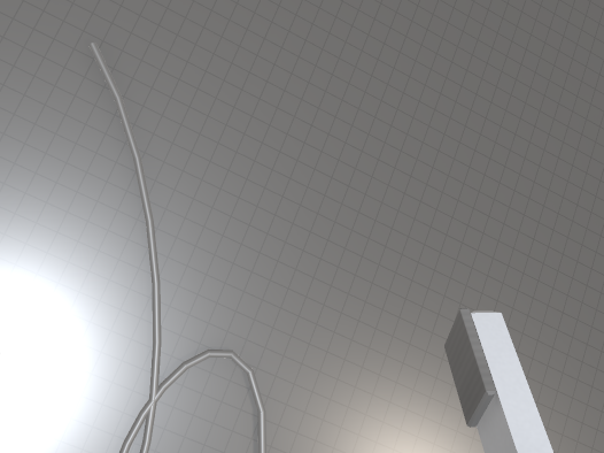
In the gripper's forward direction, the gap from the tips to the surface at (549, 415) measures 12.8 centimeters.
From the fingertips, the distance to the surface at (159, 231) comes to 26.2 centimeters.
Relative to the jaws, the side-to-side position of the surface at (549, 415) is 21.7 centimeters to the right.
